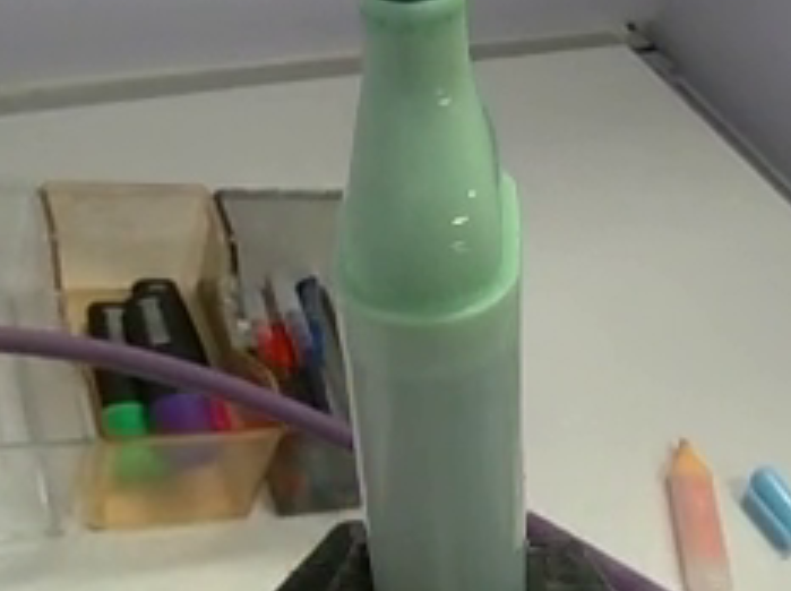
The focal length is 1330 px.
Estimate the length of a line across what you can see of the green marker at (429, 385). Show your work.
Actual size ~ 1.3 cm
Edge pixels: (353, 387), (519, 383)
Size in the image = sqrt((519 - 353)**2 + (387 - 383)**2) = 166 px
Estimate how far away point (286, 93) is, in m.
0.832
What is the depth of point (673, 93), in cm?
100.5
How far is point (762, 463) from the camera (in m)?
0.752
